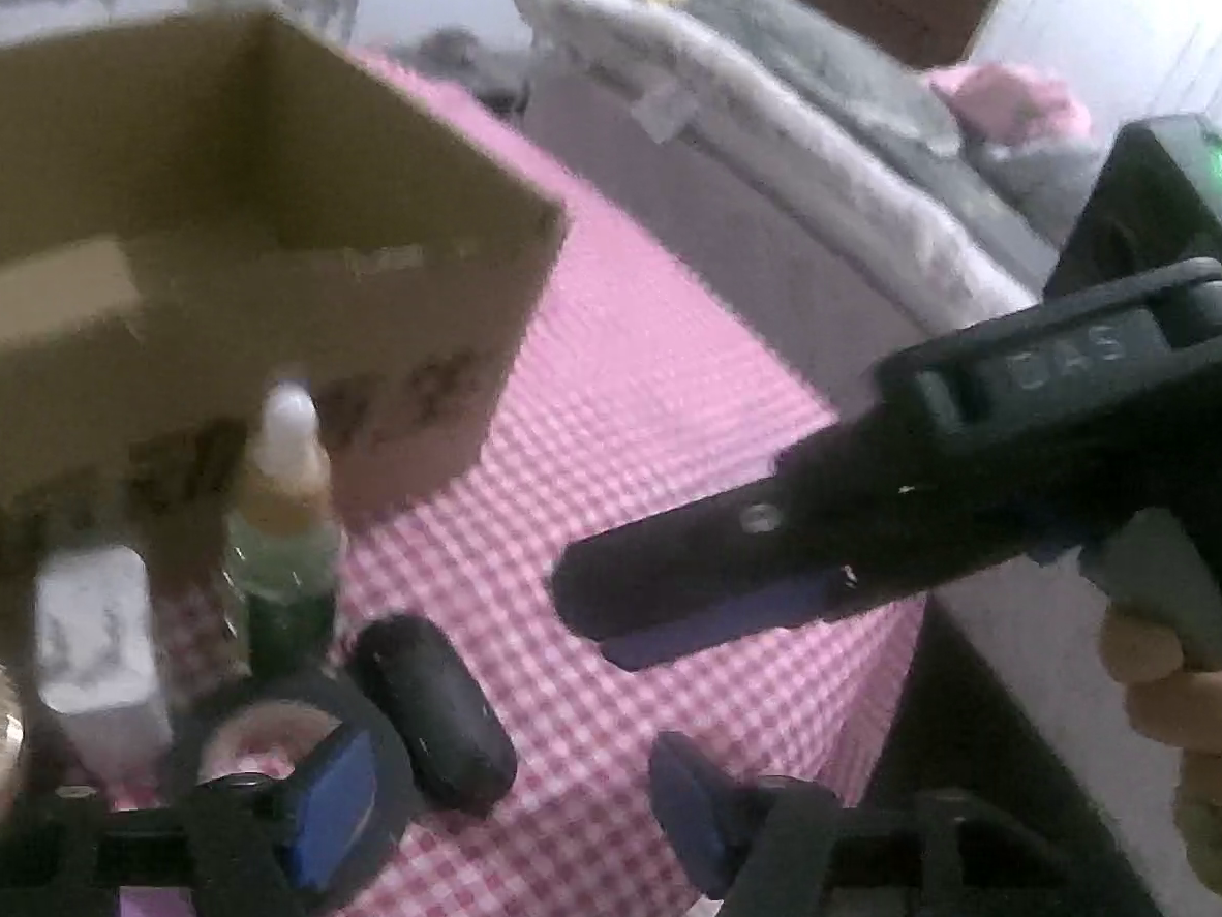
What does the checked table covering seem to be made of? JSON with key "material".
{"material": "fabric"}
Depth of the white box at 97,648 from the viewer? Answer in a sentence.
The camera sees the white box at 97,648 at a depth of 15.6 centimeters.
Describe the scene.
A surface covered with a pink and white checked cloth holds an open cardboard box, a bottle of green liquid, a white block-shaped item, a black roll of tape and a rounded black object. On the right, a hand holds a black device, and black gripper jaws with blue pads show at the bottom. Behind the surface is what looks like a piece of pale furniture with grey and pink fabric on it.
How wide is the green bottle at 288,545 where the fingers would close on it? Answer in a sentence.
The estimated width of the green bottle at 288,545 is 2.8 centimeters.
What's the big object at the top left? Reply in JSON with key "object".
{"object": "open cardboard box"}
